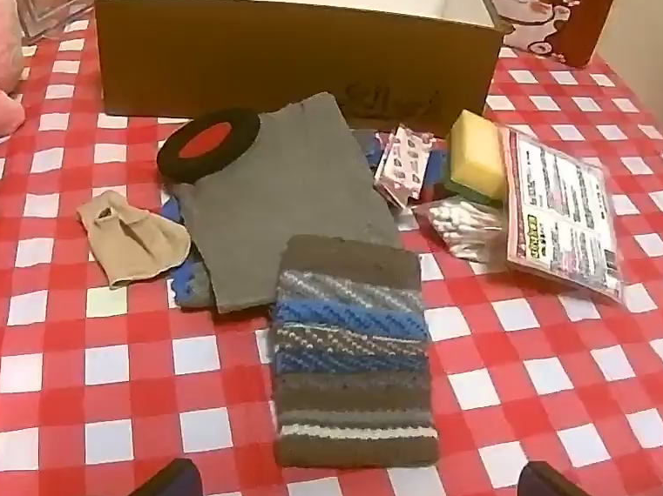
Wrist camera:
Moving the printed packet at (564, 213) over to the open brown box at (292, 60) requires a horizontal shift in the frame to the left.
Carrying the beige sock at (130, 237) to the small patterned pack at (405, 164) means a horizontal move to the right in the frame.
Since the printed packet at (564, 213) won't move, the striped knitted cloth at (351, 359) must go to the right in the image to meet it.
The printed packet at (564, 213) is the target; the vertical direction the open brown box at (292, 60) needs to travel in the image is down.
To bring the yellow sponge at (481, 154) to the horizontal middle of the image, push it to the left.
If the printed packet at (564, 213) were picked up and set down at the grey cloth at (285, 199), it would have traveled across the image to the left.
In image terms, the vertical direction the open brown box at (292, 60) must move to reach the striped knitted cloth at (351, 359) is down.
